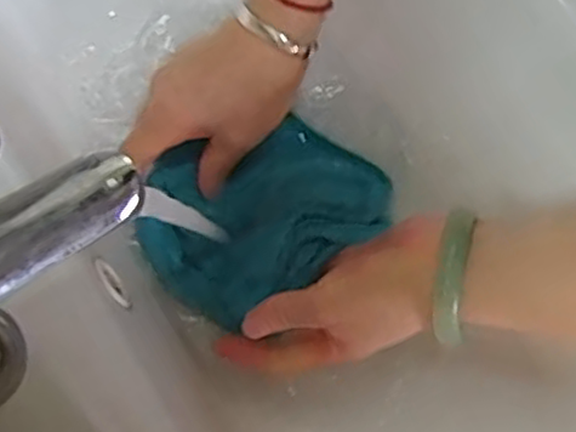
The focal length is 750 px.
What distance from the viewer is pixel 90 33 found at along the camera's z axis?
1.567 ft

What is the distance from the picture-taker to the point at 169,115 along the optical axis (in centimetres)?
41.3

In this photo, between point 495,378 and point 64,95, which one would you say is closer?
point 495,378

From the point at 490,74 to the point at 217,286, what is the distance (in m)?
0.217

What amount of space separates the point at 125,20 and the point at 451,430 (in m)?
0.321

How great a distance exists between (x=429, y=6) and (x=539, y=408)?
25.2 cm

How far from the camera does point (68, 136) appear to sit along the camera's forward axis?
0.475 m

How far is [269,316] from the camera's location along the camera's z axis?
41.4 centimetres

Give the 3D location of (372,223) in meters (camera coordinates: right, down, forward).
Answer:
(0.052, 0.005, 0.463)

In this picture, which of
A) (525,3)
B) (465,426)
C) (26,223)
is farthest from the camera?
(525,3)

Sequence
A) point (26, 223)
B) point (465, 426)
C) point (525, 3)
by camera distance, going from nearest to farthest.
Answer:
point (26, 223) < point (465, 426) < point (525, 3)

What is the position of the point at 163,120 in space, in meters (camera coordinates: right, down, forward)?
(-0.068, -0.052, 0.415)

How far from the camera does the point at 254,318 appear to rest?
422mm

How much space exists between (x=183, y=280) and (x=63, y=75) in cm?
14.7

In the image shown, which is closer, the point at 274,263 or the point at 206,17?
the point at 274,263

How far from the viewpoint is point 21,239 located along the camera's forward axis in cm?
25.7

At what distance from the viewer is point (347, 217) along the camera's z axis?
464 mm

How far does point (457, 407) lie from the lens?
422mm

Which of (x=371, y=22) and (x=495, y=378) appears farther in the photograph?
(x=371, y=22)

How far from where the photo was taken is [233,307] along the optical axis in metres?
0.451

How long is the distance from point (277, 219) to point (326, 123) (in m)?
0.073

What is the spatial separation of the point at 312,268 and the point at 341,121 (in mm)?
105

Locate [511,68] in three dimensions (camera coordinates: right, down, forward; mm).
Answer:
(141, -93, 469)
